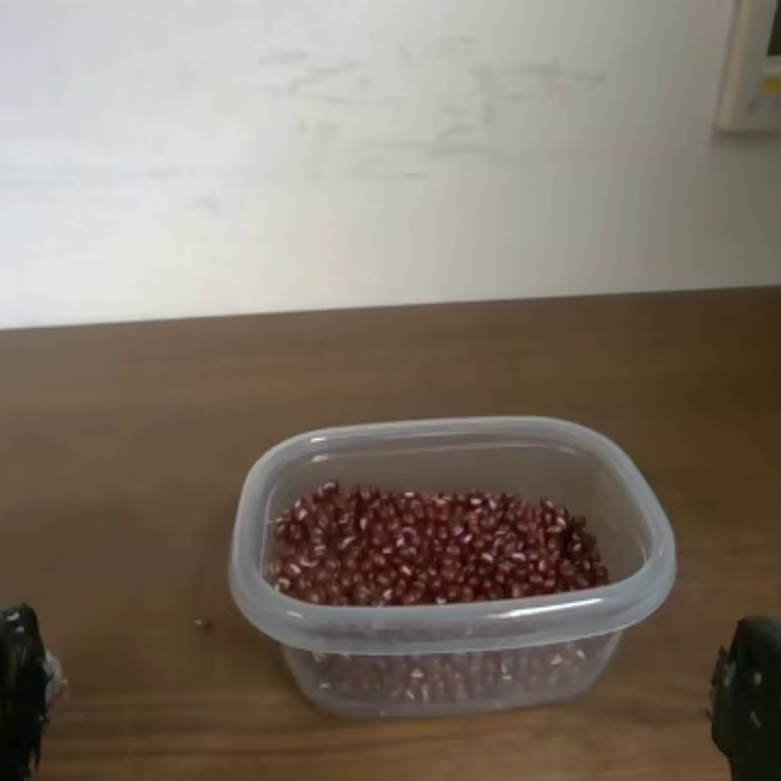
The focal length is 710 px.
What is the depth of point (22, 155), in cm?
54.8
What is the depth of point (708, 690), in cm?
28.1
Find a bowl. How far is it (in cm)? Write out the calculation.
Location: (428, 660)
Edges: (230, 575), (672, 558)
Size in the image = sqrt((672 - 230)^2 + (575 - 558)^2) = 442 px
Actual size ≈ 15.3 cm
Depth = focal length * actual size / size in the image = 710 * 15.3 / 442 = 24.6 cm
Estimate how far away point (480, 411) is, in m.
0.473
